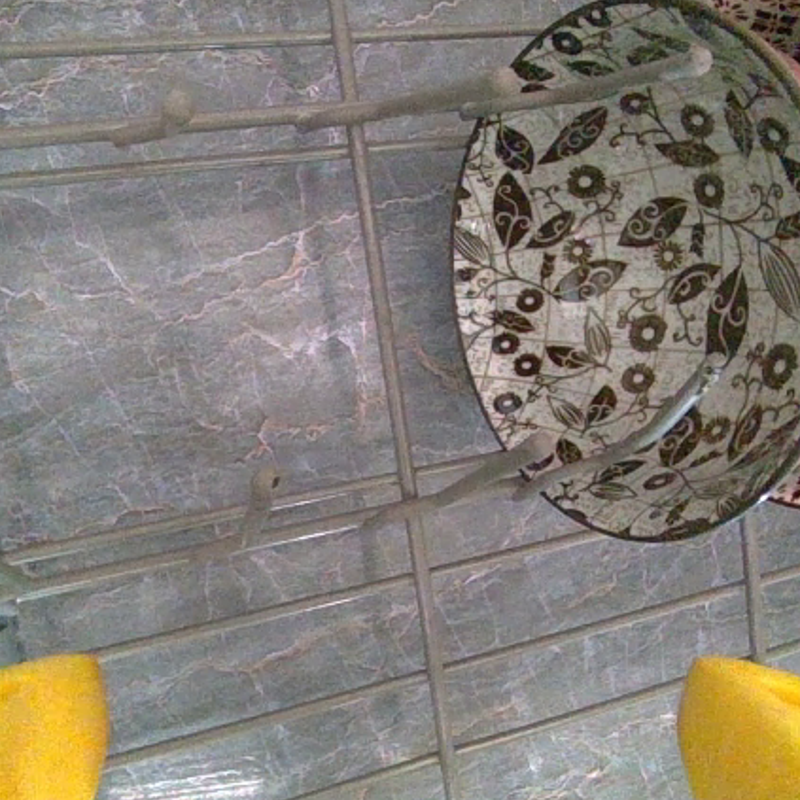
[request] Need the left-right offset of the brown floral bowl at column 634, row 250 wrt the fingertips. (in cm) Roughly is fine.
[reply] right: 7
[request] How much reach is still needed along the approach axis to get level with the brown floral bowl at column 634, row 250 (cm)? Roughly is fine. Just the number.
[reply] 14
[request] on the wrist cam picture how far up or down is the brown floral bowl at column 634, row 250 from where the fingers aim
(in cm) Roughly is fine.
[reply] up: 2
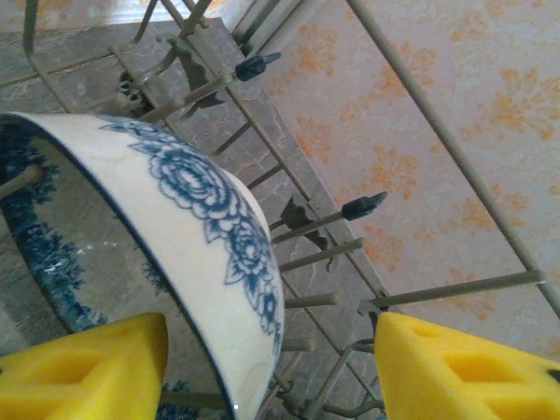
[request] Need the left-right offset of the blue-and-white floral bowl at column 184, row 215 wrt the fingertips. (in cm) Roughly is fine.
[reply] left: 2
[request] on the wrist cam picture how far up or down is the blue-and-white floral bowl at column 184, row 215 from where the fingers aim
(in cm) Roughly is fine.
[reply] up: 3
